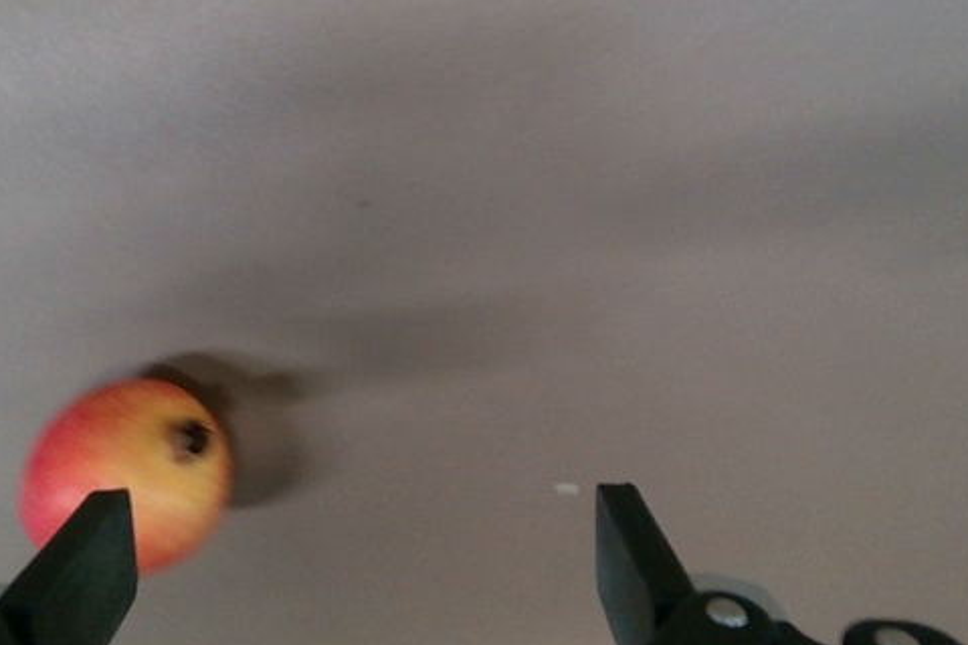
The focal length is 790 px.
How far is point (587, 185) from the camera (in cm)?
27.8
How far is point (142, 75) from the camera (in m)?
0.298
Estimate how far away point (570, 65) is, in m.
0.267
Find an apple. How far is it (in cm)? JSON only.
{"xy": [144, 437], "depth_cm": 29.1}
